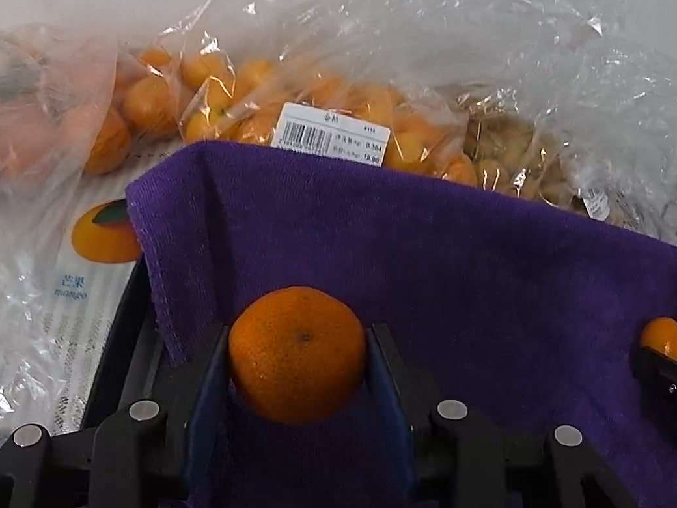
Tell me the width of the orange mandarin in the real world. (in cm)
3.7

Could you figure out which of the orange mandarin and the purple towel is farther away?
purple towel

